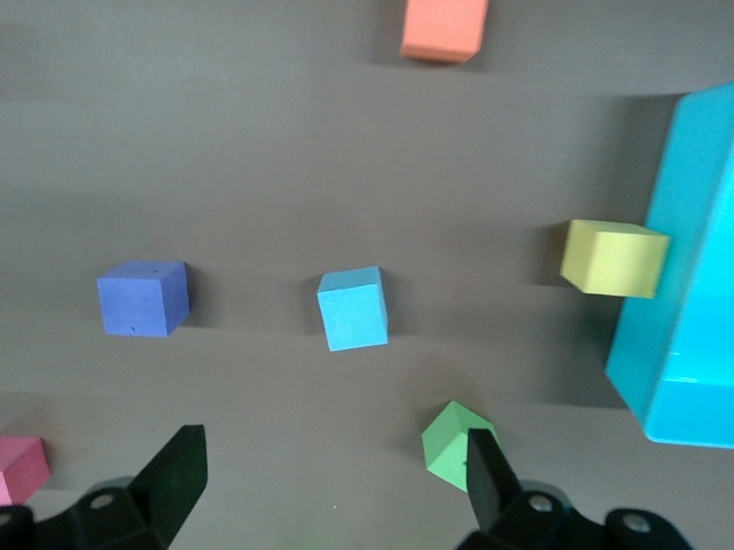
Is pixel (225, 187) farther from the camera than pixel (248, 403)?
no

Is pixel (268, 80) farther from the camera than pixel (556, 529)?
yes

Pixel (405, 219) from pixel (556, 529), distance? (Unit: centimeters) Number only.
37.5

Where along the depth axis is pixel (540, 87), counting from the camera? (Unit: centimeters) Number only.
41.1

